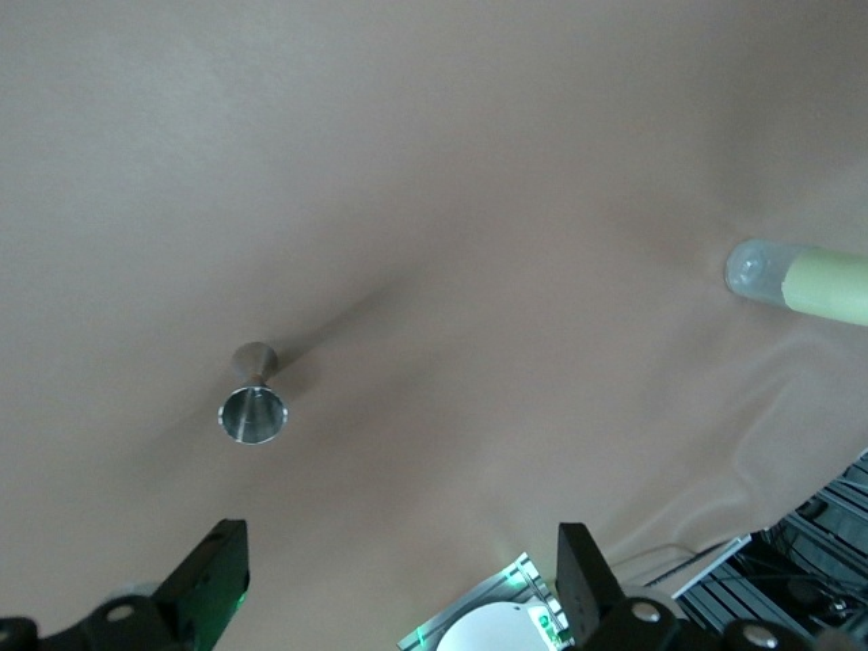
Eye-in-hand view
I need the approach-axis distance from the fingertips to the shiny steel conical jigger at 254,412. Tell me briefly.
24.4 cm in the pointing direction.
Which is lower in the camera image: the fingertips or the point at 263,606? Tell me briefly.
The point at 263,606 is lower in the camera image.
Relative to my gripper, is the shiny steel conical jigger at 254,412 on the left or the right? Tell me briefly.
Left, I think.
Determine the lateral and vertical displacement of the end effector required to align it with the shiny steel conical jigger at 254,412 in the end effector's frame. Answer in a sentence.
Move the gripper 13.4 cm left and 2.3 cm down.
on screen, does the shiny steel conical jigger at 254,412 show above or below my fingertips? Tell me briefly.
The shiny steel conical jigger at 254,412 appears above the fingertips in the photo.
